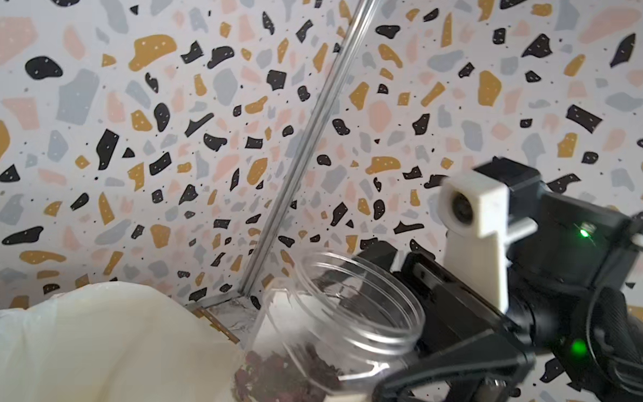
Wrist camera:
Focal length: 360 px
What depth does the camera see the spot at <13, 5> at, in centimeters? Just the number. 35.0
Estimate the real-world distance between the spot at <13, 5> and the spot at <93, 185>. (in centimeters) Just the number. 22.8
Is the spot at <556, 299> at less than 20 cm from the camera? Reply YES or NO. NO
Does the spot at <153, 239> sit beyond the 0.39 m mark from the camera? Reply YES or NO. YES
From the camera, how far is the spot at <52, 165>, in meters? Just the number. 0.446
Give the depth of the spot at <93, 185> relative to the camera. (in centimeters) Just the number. 50.7
